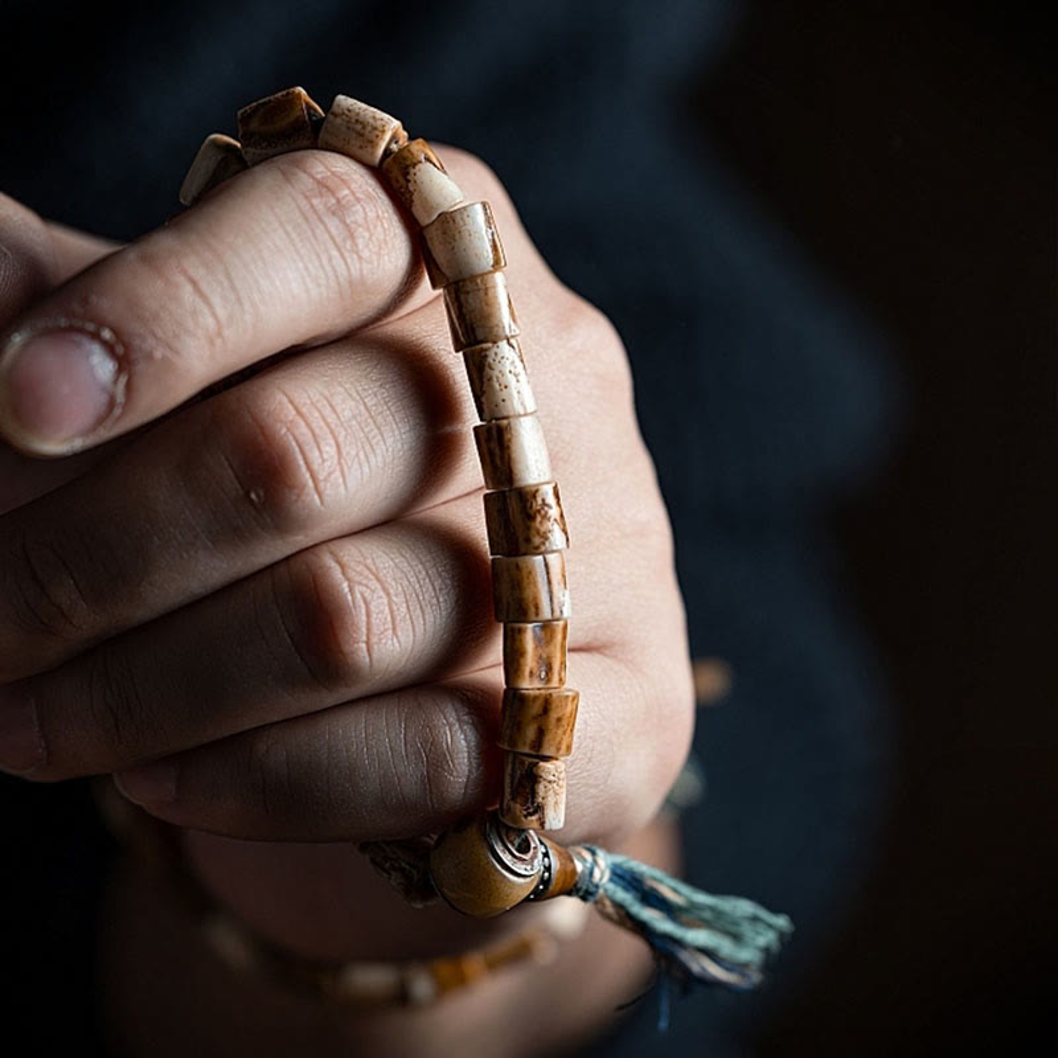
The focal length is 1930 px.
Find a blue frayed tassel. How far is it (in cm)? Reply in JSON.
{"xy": [681, 919], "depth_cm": 27.9}
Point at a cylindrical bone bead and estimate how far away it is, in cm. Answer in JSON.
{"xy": [360, 131], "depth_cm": 24.6}
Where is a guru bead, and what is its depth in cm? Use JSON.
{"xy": [486, 866], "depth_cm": 24.6}
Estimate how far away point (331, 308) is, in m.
0.242
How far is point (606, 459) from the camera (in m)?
0.286
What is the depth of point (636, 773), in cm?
28.3
